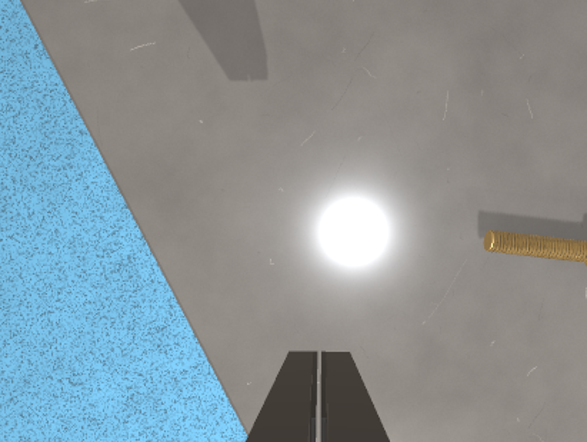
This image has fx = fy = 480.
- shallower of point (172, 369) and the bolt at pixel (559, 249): bolt at pixel (559, 249)
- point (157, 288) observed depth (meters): 0.98
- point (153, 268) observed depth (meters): 0.98
